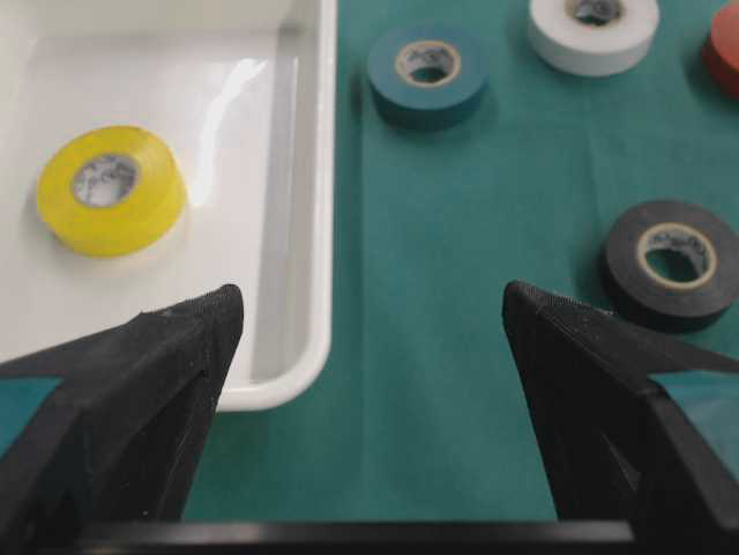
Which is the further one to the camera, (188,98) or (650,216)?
(188,98)

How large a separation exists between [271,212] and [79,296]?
109mm

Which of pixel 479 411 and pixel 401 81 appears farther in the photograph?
pixel 401 81

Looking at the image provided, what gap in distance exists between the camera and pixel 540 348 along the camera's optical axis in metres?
0.137

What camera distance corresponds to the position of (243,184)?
0.412 m

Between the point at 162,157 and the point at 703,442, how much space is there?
34.9cm

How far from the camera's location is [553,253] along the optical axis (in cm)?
38.1

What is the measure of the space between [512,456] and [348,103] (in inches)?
8.96

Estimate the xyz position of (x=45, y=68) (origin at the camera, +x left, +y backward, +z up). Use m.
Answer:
(0.199, -0.465, 0.129)

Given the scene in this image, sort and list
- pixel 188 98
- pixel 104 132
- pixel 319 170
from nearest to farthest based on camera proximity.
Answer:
pixel 319 170
pixel 104 132
pixel 188 98

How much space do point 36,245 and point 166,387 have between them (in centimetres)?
31.0

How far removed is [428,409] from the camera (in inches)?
13.45

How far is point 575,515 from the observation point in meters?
0.124

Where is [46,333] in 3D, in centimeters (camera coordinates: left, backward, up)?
(15.7, -36.9, -3.1)

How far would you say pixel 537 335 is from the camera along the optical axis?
0.138 metres

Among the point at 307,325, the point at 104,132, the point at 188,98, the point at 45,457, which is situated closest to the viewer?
the point at 45,457

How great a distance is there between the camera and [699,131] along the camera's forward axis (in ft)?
1.368

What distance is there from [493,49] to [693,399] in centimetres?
39.7

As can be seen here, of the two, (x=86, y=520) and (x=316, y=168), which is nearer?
(x=86, y=520)

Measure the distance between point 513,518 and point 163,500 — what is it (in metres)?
0.223

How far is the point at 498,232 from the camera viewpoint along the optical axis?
0.389 metres

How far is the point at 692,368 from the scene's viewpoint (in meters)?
0.106

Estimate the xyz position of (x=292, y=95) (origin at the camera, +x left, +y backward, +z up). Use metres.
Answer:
(0.040, -0.444, 0.106)
